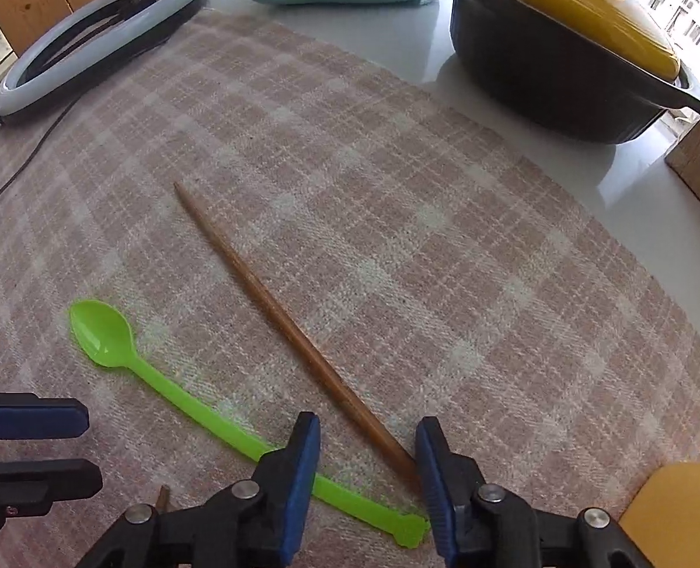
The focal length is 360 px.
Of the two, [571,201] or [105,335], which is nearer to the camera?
[105,335]

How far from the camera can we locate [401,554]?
103 mm

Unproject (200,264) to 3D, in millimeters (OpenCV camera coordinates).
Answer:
(-64, -10, 146)

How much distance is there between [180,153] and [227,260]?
78 mm

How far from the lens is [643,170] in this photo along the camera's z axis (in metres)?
0.179

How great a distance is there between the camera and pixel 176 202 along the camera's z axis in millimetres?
158

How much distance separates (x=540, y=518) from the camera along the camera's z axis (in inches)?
2.45

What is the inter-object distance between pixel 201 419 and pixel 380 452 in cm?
6.8

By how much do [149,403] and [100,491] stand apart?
0.169 ft

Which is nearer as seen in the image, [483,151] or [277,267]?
[277,267]

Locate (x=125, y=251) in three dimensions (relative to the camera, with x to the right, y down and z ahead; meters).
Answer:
(-0.108, -0.019, 0.149)

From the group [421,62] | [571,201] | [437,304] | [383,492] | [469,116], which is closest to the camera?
[383,492]

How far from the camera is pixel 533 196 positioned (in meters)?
0.160

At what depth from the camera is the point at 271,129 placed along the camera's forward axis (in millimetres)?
173

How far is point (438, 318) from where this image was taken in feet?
0.448

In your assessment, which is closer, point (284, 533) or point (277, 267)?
point (284, 533)

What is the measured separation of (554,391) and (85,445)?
0.675 feet

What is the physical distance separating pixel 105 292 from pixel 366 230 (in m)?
0.125

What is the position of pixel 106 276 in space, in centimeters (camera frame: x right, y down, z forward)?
(-11.7, -0.7, 14.5)

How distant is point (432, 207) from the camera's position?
155 millimetres

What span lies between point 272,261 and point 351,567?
0.410 feet

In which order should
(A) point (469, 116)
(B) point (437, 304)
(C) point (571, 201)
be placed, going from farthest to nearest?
1. (A) point (469, 116)
2. (C) point (571, 201)
3. (B) point (437, 304)

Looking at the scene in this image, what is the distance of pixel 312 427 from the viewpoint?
10.5 cm
